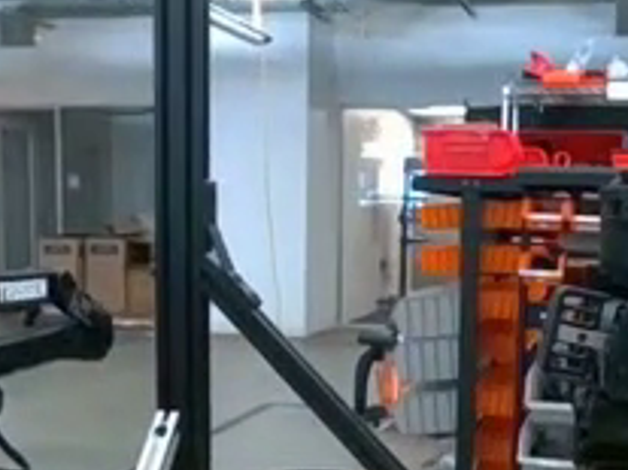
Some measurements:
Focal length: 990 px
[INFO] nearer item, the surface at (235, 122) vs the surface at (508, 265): the surface at (508, 265)
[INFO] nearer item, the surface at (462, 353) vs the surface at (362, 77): the surface at (462, 353)
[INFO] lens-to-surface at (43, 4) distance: 5.43 m
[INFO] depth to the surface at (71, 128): 5.41 m
